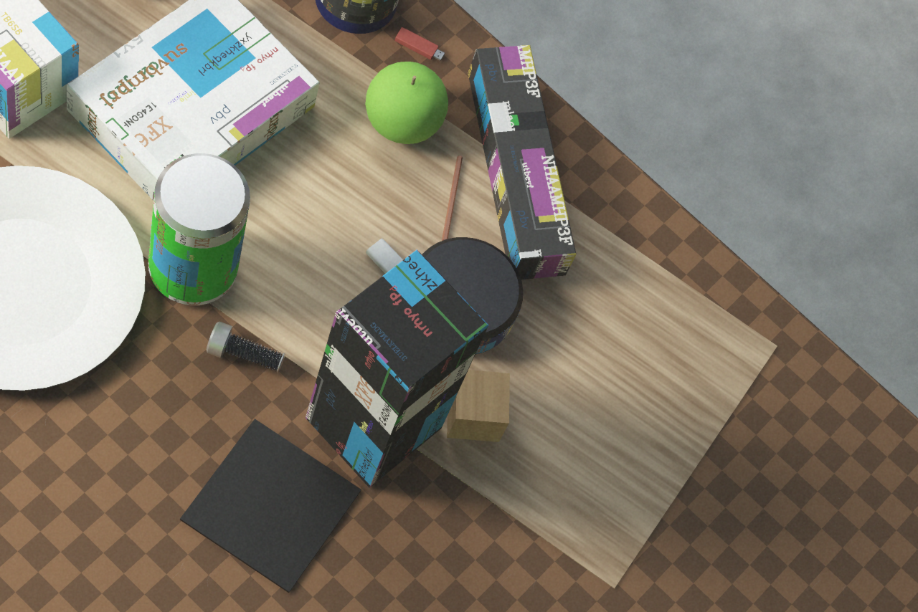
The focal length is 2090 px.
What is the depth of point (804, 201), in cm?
249.7
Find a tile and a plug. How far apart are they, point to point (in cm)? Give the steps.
Tile: at (270, 505), depth ≈ 148.6 cm
Plug: at (384, 256), depth ≈ 157.6 cm
Gap across the image ≈ 19.5 cm
Depth gap = 157.6 − 148.6 = 9.0 cm
Straight-line distance = √(gap across the image² + depth gap²) = √(19.5² + 9.0²) = 21.5 cm
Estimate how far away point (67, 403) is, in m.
1.495
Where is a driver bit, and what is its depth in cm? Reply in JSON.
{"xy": [452, 198], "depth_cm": 161.0}
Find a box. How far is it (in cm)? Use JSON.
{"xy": [394, 367], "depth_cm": 133.8}
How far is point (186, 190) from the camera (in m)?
1.443
